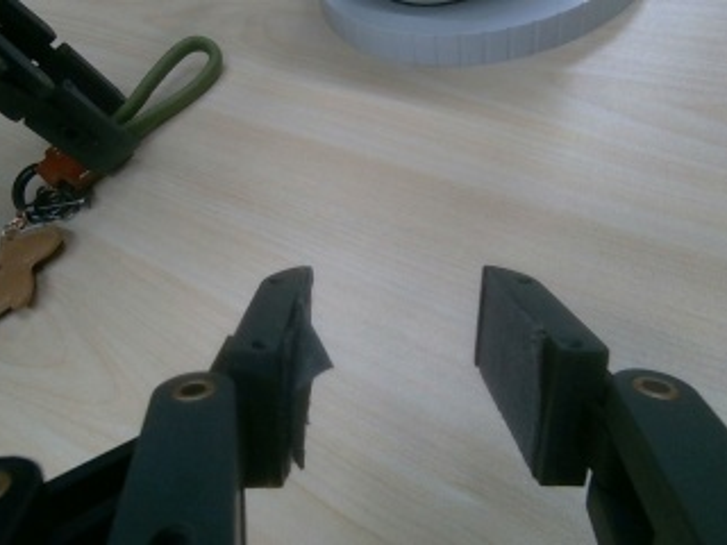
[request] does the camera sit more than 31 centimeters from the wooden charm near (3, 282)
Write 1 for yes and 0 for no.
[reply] 0
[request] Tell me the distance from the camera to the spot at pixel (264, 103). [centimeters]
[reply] 23.2 centimeters
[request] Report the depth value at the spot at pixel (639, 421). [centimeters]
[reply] 6.2 centimeters
